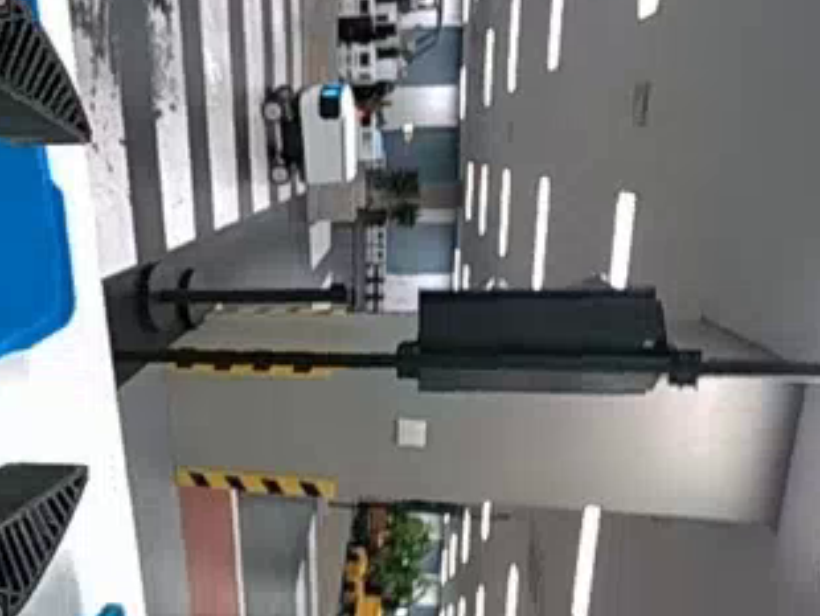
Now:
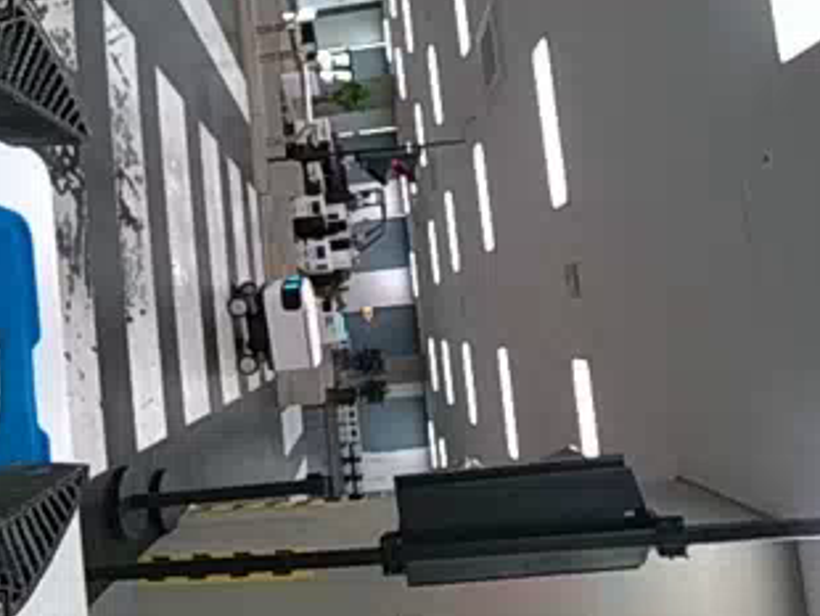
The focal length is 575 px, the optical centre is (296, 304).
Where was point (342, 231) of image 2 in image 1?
[391, 37]
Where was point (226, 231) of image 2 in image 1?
[264, 22]
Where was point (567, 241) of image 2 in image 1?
[643, 61]
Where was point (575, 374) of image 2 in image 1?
[619, 208]
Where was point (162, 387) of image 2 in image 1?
[192, 189]
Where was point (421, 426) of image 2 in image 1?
[448, 253]
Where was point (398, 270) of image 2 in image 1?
[446, 88]
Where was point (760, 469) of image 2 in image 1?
[791, 315]
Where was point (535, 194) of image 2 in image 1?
[621, 0]
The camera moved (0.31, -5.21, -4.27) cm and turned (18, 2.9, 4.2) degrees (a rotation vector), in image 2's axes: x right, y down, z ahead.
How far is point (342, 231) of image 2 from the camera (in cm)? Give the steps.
Match in image 1: (391, 37)
Lens distortion: small
With the camera's turn undone = (391, 37) rotated by (-18, -2.9, -4.2) degrees = (343, 231)
Shift in x = 343 − 342 = 1 px, too small to triangulate
Depth by eye ≈ 939.7 cm
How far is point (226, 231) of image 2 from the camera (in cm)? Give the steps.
Match in image 1: (264, 22)
Lens distortion: small
With the camera's turn undone = (264, 22) rotated by (-18, -2.9, -4.2) degrees = (226, 225)
Shift in y = 225 − 231 = -6 px, too small to triangulate
Depth by eye ≈ 495.2 cm
